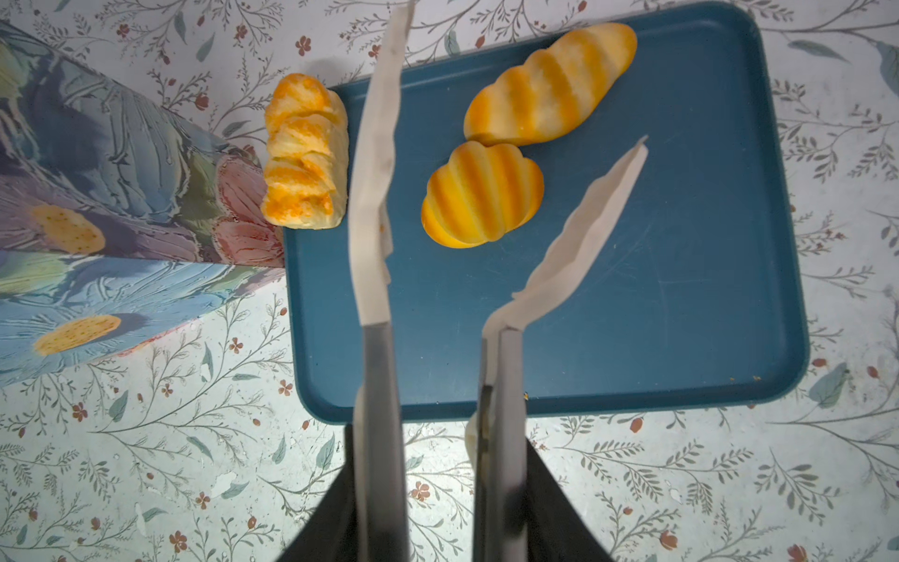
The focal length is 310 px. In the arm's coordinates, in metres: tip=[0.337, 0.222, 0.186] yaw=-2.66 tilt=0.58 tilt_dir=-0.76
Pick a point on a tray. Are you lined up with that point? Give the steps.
Tray: pixel (679, 329)
Where the gripper would land: (443, 453)
Error right in the image ≈ 0.142 m
Error up in the image ≈ 0.023 m
Image right, in the arm's axes = (cos(yaw), sin(yaw)) = (cos(-2.66), sin(-2.66)) = (-0.886, -0.463)
Image up, in the arm's axes = (-sin(yaw), cos(yaw)) = (0.463, -0.886)
Move = error right * image right + error up * image up = 0.142 * (-0.886, -0.463) + 0.023 * (0.463, -0.886) = (-0.115, -0.086) m
Target = tip + move = (0.337, 0.222) + (-0.115, -0.086) = (0.222, 0.136) m
Length of the move = sqrt((-0.115)^2 + (-0.086)^2) = 0.144 m
Lined up (within 0.02 m)? 0.144 >= 0.02, so no
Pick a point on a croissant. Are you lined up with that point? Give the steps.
Croissant: pixel (544, 96)
Where the gripper would land: (443, 453)
Error right in the image ≈ 0.046 m
Error up in the image ≈ 0.175 m
Image right, in the arm's axes = (cos(yaw), sin(yaw)) = (cos(-2.66), sin(-2.66)) = (-0.886, -0.463)
Image up, in the arm's axes = (-sin(yaw), cos(yaw)) = (0.463, -0.886)
Move = error right * image right + error up * image up = 0.046 * (-0.886, -0.463) + 0.175 * (0.463, -0.886) = (0.040, -0.176) m
Target = tip + move = (0.337, 0.222) + (0.040, -0.176) = (0.377, 0.046) m
Length of the move = sqrt(0.040^2 + (-0.176)^2) = 0.180 m
Lined up (within 0.02 m)? 0.180 >= 0.02, so no
